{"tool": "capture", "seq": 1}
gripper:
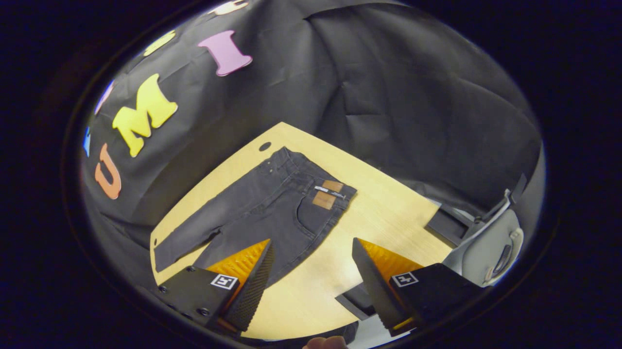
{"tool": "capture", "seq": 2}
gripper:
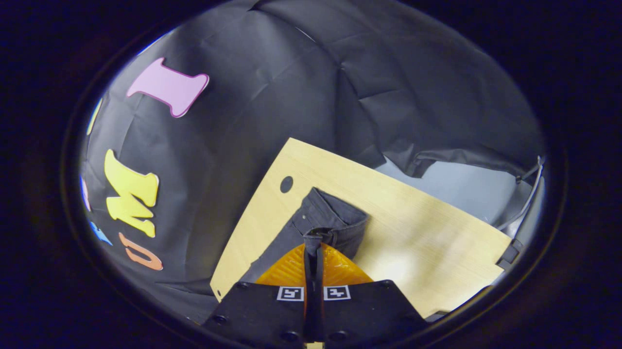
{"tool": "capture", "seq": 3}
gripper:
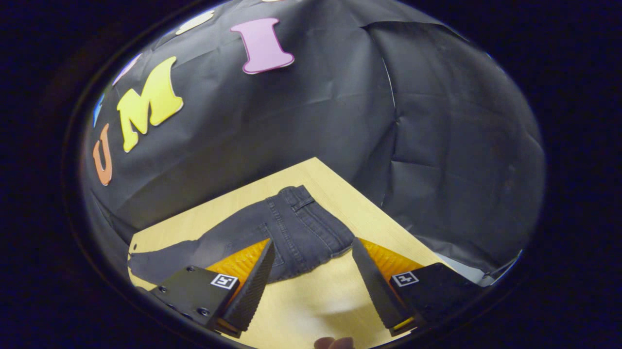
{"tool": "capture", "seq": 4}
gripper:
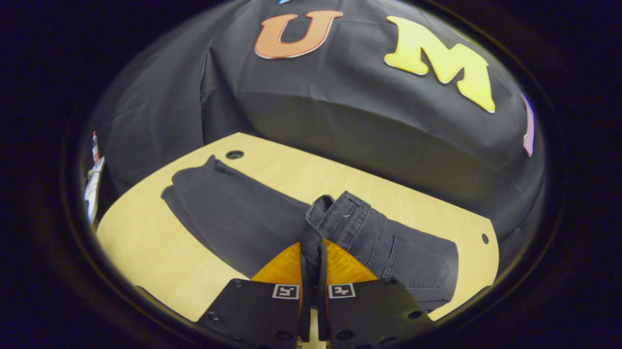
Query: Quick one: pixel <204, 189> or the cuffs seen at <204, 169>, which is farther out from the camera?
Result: the cuffs seen at <204, 169>
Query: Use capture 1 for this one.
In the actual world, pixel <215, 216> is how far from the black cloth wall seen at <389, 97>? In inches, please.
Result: 34.7 inches
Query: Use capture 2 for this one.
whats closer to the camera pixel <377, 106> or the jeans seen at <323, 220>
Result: the jeans seen at <323, 220>
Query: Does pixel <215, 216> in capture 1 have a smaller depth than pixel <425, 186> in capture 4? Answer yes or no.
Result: yes
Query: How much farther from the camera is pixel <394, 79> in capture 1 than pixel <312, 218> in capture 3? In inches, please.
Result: 8.4 inches
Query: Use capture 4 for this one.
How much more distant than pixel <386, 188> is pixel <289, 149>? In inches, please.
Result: 4.0 inches
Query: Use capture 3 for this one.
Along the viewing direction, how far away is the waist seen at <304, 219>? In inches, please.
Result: 10.4 inches
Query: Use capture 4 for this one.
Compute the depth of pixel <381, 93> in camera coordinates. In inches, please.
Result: 12.7 inches
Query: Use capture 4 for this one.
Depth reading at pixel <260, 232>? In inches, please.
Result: 7.9 inches
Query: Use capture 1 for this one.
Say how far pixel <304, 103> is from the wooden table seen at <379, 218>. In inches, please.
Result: 27.2 inches
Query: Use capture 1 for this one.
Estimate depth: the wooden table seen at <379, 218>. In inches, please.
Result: 8.3 inches
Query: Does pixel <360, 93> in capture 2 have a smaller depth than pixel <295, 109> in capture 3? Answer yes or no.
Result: no
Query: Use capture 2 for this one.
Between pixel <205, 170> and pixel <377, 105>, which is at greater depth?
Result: pixel <377, 105>
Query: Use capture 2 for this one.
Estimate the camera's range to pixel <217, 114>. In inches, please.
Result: 15.4 inches
